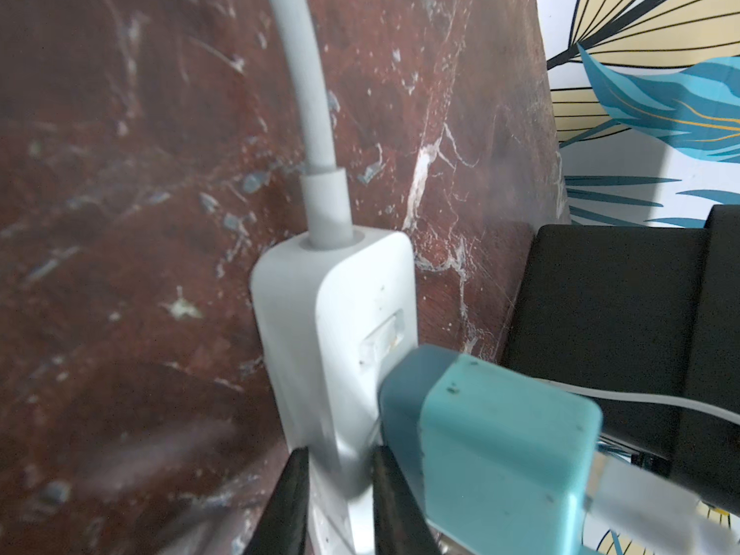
how much to move the arm left or right and up or down so it lines up with the white power strip
(in cm) Leave out the unit. Use signs: + is left and down.
(0.1, -4.9)
Find the depth of the white power strip. (in cm) Leave out the unit.
7.4
